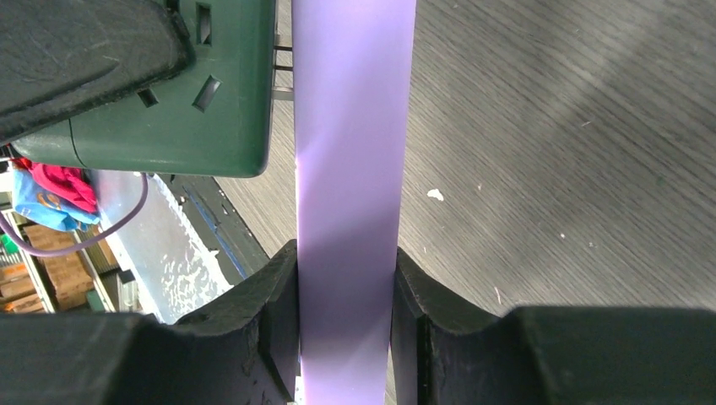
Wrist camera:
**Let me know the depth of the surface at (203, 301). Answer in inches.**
20.7 inches

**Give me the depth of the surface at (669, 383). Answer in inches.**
1.2 inches

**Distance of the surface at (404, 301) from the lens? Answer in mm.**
100 millimetres

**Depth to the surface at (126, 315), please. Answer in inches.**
1.4 inches

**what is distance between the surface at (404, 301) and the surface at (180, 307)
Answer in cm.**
61.7 centimetres

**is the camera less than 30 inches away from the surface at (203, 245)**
yes

